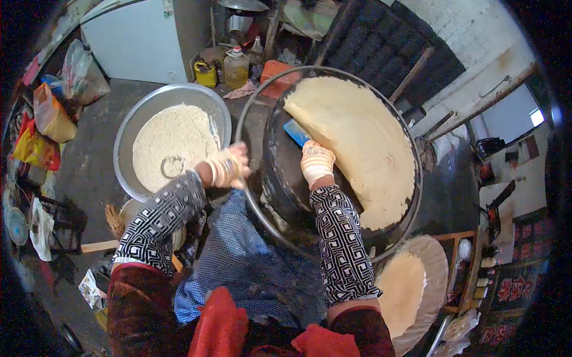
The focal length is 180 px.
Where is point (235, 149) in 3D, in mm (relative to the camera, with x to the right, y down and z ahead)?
(-123, -74, 485)

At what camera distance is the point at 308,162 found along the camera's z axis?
0.427 meters

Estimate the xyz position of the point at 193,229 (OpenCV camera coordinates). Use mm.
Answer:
(-395, 239, 742)

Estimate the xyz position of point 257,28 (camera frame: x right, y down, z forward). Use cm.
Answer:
(-15.7, -101.2, 93.7)

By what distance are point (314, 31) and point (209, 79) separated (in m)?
0.773

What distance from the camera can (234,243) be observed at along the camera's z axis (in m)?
0.468

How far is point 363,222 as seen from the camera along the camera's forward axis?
1.514 ft

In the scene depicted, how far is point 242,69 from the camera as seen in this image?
3.488 ft

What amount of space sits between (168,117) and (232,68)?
574mm

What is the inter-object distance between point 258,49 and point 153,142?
873 mm

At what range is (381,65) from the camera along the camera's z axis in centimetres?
89.9

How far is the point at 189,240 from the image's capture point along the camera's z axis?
2.390 feet

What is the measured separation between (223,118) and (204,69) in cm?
62.1

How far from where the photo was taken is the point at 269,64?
1102 mm

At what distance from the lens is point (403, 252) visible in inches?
26.86

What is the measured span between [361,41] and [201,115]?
3.504ft

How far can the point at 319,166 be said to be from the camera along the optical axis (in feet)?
1.398

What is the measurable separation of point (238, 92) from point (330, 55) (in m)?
0.670
